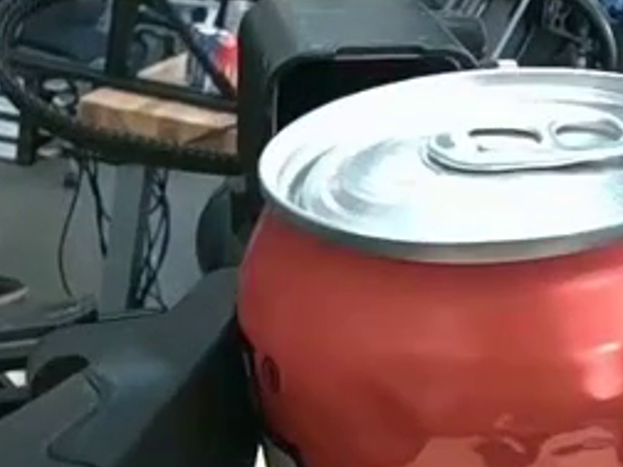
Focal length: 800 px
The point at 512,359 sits 2.9 inches from the camera.
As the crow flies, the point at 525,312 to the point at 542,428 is 0.4 inches.
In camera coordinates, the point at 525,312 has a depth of 2.9 inches.
